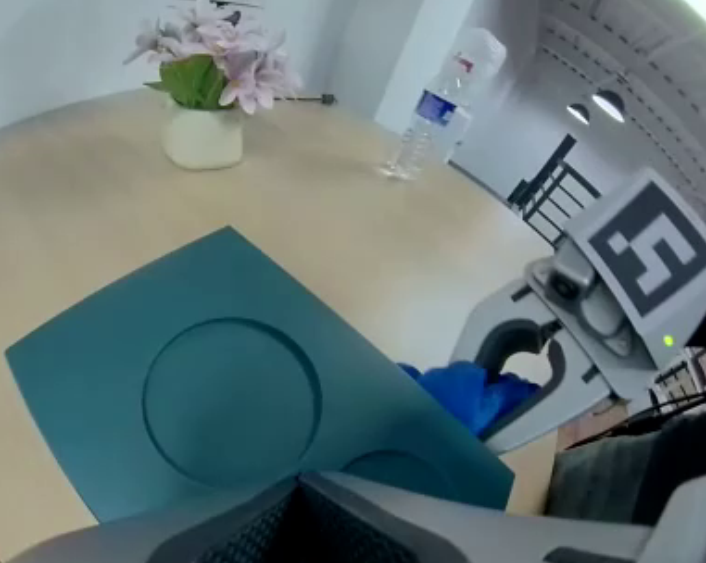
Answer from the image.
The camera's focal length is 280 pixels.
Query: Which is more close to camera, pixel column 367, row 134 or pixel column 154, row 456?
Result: pixel column 154, row 456
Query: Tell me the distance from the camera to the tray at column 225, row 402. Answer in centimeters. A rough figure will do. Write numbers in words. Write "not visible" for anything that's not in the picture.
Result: ten centimetres
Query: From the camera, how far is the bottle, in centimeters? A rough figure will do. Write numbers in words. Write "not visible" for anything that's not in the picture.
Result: forty-six centimetres
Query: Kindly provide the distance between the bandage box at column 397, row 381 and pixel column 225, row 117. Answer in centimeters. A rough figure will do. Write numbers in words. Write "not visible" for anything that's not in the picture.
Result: not visible
